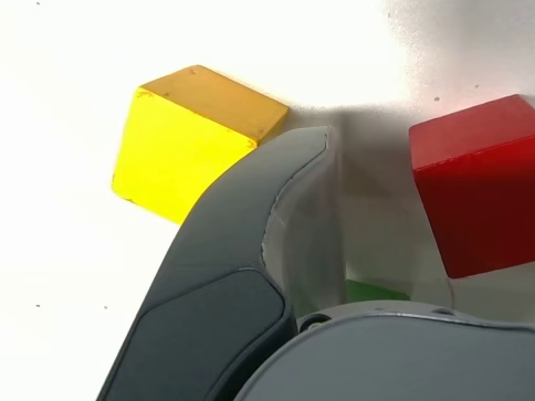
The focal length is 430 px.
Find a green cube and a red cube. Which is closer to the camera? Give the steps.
Green cube: at (374, 289), depth ~ 18.9 cm
Red cube: at (490, 206), depth ~ 12.5 cm
Compare the depths: 12.5 < 18.9
Answer: red cube
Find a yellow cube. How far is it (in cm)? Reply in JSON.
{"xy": [191, 138], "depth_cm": 13.0}
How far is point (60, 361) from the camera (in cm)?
24.1
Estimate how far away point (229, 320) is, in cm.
6.6
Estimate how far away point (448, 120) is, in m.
0.149
